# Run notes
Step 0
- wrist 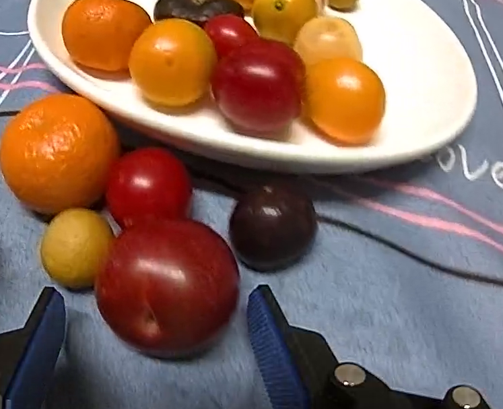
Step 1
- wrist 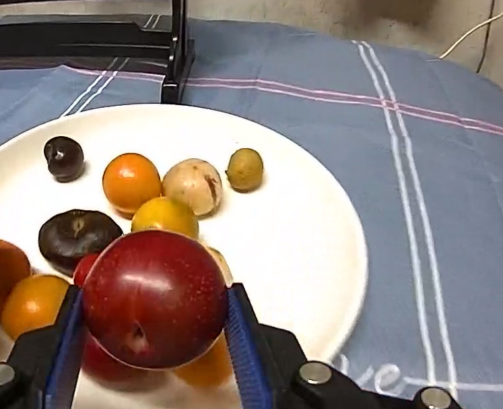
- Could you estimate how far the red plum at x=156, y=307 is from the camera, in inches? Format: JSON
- {"estimate_in": 3.9}
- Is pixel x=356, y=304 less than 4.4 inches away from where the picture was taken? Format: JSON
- {"estimate": false}
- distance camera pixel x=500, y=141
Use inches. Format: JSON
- {"estimate_in": 14.8}
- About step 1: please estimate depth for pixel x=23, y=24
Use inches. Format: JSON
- {"estimate_in": 15.6}
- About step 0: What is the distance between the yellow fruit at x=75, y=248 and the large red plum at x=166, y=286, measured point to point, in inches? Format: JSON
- {"estimate_in": 1.5}
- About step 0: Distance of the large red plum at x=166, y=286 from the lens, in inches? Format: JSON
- {"estimate_in": 4.0}
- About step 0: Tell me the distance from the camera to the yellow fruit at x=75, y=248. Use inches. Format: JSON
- {"estimate_in": 4.7}
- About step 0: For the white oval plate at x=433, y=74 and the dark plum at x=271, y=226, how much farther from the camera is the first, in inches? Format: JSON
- {"estimate_in": 3.4}
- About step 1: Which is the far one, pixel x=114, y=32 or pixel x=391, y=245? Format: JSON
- {"estimate": "pixel x=114, y=32"}
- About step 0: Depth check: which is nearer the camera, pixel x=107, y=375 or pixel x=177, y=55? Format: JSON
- {"estimate": "pixel x=107, y=375"}
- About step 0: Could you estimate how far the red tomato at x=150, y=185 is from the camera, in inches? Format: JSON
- {"estimate_in": 5.2}
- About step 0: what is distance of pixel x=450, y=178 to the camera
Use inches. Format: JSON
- {"estimate_in": 7.3}
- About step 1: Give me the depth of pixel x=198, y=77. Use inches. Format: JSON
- {"estimate_in": 16.7}
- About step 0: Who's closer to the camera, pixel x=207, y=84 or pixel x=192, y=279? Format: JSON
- {"estimate": "pixel x=192, y=279"}
